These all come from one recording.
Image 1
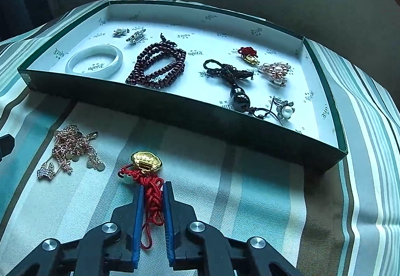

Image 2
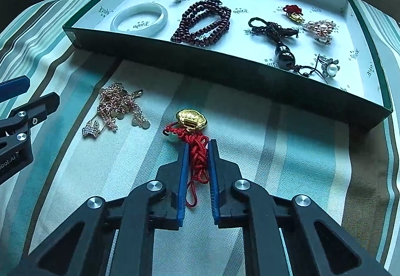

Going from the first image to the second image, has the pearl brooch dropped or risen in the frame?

Risen

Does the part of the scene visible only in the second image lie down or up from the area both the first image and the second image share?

Down

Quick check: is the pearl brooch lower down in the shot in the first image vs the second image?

Yes

